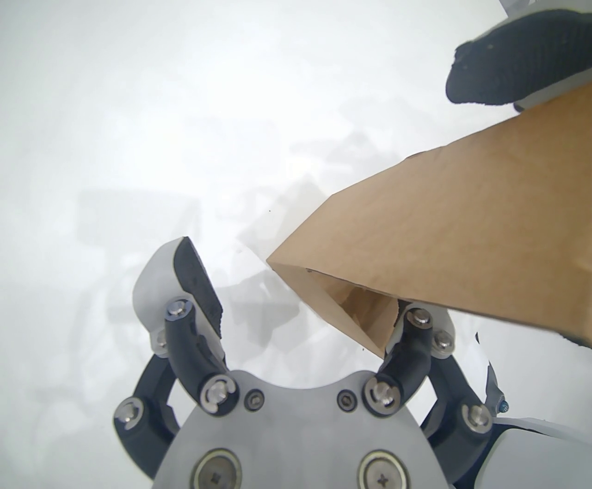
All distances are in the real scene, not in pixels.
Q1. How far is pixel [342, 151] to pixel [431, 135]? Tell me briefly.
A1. Around 0.121 m, point to point.

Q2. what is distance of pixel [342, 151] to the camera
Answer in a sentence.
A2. Its depth is about 0.199 m.

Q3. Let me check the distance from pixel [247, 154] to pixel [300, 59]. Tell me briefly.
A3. Close to 0.101 m.

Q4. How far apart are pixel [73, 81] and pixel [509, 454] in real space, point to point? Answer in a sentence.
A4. It's about 0.695 m.

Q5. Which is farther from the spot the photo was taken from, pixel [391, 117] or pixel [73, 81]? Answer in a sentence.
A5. It would be pixel [391, 117].

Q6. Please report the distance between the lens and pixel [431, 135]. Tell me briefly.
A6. Looks like 0.241 m.

